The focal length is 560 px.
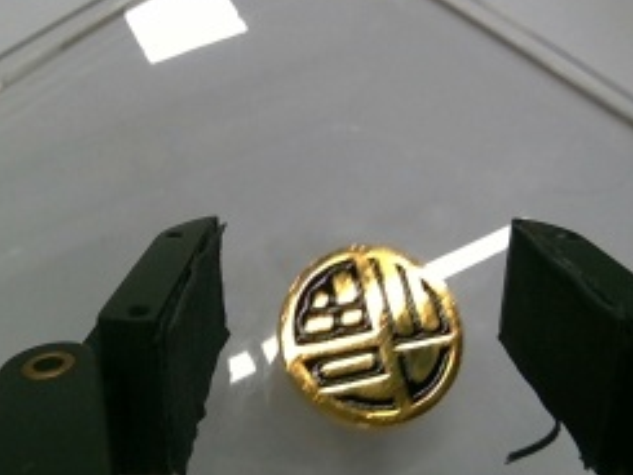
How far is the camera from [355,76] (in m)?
0.18

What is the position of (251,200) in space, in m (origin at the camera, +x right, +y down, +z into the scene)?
(-0.018, -0.011, 0.157)

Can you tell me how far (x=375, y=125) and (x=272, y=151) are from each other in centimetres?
3.4

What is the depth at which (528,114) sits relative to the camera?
0.597 feet

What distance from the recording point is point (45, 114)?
16.7 cm

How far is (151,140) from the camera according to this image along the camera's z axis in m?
0.17

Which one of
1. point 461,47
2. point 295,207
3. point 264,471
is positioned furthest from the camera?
point 461,47

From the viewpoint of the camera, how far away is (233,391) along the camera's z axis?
0.441 ft

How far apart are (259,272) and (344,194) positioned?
0.03 meters

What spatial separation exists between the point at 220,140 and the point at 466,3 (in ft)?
0.35

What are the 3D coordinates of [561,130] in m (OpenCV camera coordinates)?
(0.080, -0.035, 0.181)

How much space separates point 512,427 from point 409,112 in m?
0.10

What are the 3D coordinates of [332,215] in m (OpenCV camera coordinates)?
(0.004, -0.006, 0.156)

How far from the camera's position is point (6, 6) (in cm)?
18.8

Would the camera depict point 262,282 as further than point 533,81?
No

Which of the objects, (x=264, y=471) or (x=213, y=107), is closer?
(x=264, y=471)

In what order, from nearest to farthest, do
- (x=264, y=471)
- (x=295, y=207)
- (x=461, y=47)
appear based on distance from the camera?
(x=264, y=471) → (x=295, y=207) → (x=461, y=47)

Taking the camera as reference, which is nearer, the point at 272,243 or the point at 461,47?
the point at 272,243

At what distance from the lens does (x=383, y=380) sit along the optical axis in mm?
117

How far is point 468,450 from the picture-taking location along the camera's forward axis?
5.22 inches

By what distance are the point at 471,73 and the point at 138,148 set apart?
11.1 centimetres

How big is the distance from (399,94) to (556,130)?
0.05 meters

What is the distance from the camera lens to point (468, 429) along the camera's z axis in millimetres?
135
